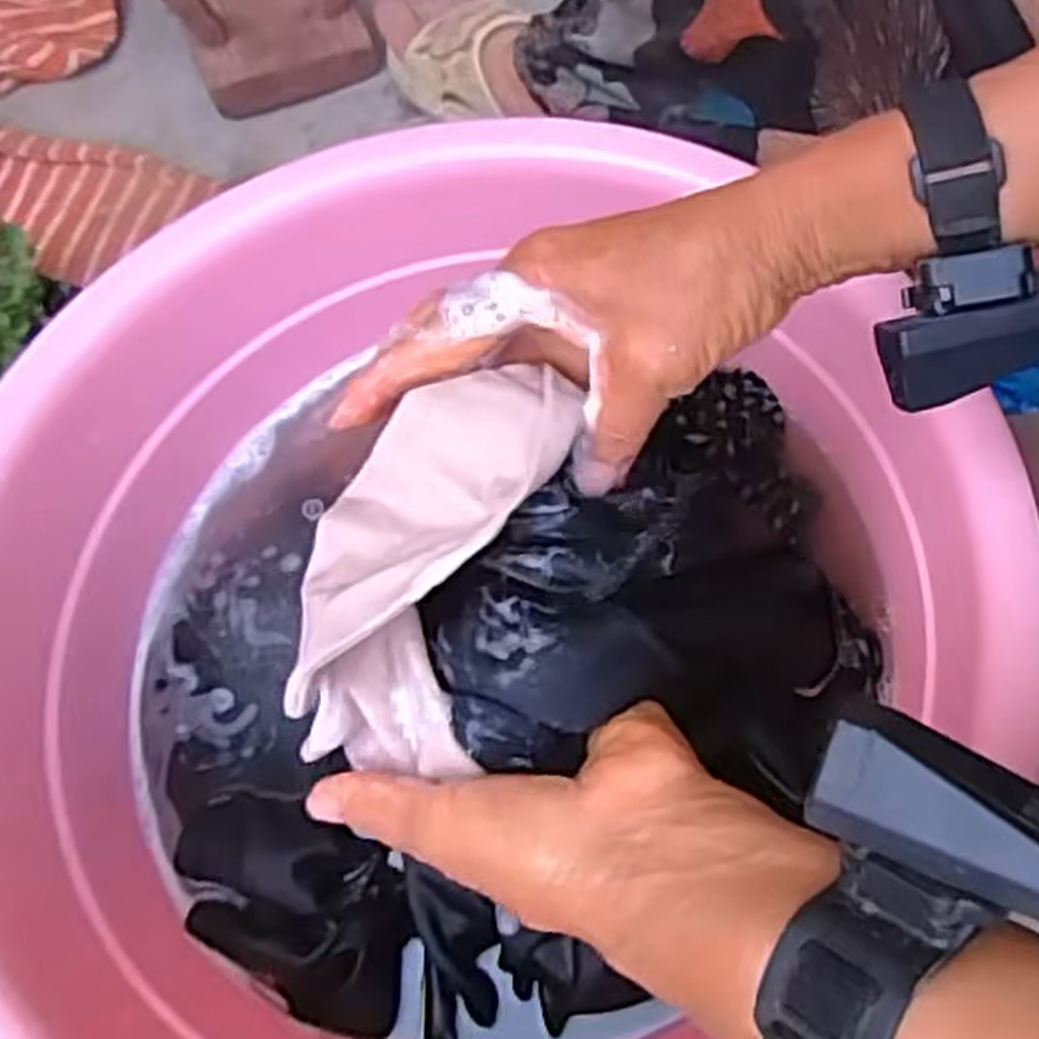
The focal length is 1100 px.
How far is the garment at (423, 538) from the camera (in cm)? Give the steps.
Edge pixels: (484, 369), (358, 771)
Physical size ~ 13.9 cm
Size in pixels = sqrt((484 - 358)**2 + (771 - 369)**2) = 421 px
Depth = focal length * physical size / size in pixels = 1100 * 13.9 / 421 = 36.3 cm
